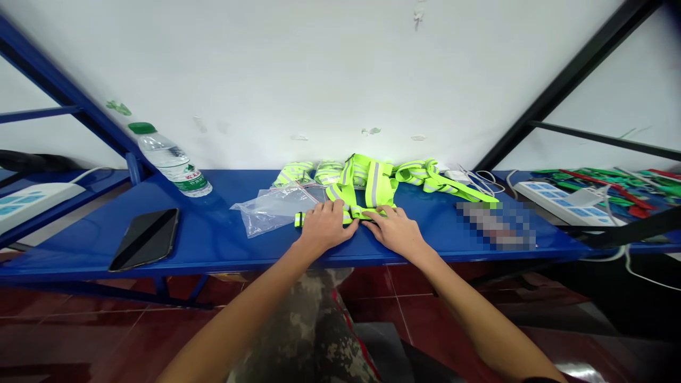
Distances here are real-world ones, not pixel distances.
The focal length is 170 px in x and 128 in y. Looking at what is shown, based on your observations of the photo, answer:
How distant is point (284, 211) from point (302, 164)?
0.21 metres

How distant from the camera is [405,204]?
56.4 cm

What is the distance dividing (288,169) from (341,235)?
0.30 meters

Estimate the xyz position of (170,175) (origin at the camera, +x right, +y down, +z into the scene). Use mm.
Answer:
(-375, -50, 370)

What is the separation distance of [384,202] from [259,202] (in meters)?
0.31

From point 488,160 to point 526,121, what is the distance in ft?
0.53

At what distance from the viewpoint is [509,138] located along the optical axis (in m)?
0.52

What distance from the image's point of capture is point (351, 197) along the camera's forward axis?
1.473ft

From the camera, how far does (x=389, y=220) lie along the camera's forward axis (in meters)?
0.33

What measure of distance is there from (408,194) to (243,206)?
48.2 centimetres

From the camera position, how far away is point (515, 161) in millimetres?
643

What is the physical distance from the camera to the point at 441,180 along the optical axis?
49.1 centimetres

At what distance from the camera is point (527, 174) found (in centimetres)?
65.6

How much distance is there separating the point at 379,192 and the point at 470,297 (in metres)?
0.28

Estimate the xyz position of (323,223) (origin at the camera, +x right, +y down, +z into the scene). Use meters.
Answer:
(-0.032, 0.077, 0.311)

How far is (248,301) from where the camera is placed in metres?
0.23

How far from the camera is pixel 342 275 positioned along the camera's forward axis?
0.50m

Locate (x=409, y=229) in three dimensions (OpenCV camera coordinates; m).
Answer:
(0.131, 0.094, 0.314)
